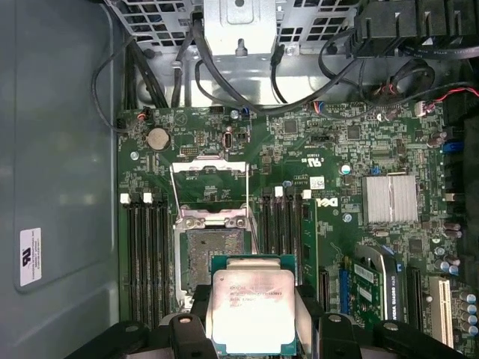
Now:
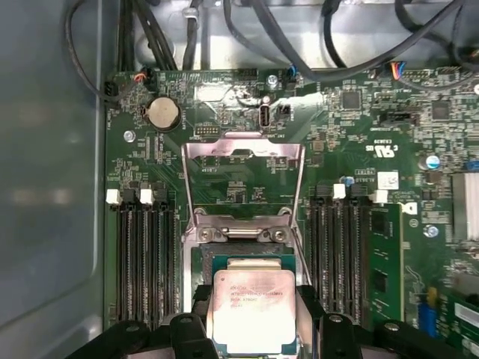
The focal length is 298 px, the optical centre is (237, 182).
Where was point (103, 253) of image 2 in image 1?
[118, 238]
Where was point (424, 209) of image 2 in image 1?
[343, 202]
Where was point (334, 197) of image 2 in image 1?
[276, 196]
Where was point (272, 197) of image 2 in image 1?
[236, 196]
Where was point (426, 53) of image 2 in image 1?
[346, 90]
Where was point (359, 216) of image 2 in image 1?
[297, 208]
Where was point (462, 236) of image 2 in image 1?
[367, 221]
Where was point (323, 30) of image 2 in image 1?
[271, 75]
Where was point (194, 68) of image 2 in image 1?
[180, 104]
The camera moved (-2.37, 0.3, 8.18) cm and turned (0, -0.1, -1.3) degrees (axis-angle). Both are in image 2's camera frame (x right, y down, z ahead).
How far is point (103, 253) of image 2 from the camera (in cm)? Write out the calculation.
In image 1: (118, 238)
Lens distortion: small
Corrected for the turn = (118, 238) rotated by (0, 0.1, 1.3) degrees = (117, 235)
Disparity in y = 235 - 253 = -18 px
Pixels from centre = 235 - 182 = 53 px
Depth = (focal length * move down - pixels from centre * move ahead) / disparity = (298 * 0.3 - 53 * 8.18) / (-18) = (89.4 - 433.54) / (-18) = -344.14 / (-18) = 19.1 cm
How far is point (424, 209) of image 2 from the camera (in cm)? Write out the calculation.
In image 1: (343, 202)
Lens distortion: small
Corrected for the turn = (343, 202) rotated by (0, 0.1, 1.3) degrees = (343, 204)
Disparity in x = 343 - 424 = -81 px
Pixels from centre = 343 - 237 = 106 px
Depth = (focal length * move right - pixels from centre * move ahead) / disparity = (298 * (-2.37) - 106 * 8.18) / (-81) = (-706.26 - 867.08) / (-81) = -1573.34 / (-81) = 19.4 cm
